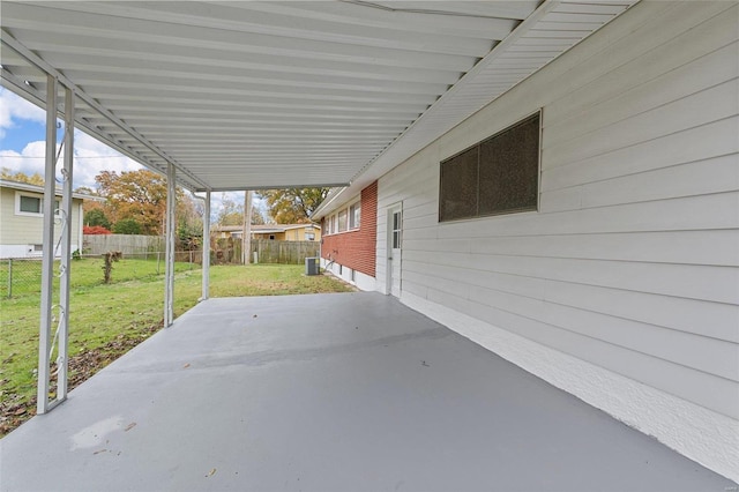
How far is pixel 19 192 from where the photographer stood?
12.0 metres

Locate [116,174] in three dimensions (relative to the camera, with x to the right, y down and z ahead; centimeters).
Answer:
(-1962, -550, 2267)

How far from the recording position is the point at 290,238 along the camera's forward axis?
27.5m

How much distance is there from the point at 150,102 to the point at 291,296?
5.20 metres

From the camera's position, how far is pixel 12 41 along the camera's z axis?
2.06 meters

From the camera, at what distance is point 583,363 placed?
8.09 feet

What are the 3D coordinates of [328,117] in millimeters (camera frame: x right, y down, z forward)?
(-510, -1602, 3645)

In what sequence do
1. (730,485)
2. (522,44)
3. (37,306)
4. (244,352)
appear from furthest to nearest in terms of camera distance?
(37,306) → (244,352) → (522,44) → (730,485)

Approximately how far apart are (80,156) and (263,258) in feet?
44.7

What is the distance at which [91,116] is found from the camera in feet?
11.1

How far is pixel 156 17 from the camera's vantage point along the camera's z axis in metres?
1.95

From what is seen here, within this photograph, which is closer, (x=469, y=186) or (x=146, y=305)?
(x=469, y=186)

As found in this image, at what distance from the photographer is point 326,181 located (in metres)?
7.75

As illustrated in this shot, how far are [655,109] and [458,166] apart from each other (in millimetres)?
2443

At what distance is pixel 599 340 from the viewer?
233cm

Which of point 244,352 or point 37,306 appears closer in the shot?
point 244,352

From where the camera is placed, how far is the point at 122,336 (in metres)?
4.66

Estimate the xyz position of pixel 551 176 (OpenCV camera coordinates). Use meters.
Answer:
(1.73, -0.67, 2.79)

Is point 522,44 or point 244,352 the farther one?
point 244,352

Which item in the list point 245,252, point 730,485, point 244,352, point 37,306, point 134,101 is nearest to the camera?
point 730,485

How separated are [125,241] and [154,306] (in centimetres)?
1449

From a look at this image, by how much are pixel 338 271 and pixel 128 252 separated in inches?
518

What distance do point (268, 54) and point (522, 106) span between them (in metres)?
2.58
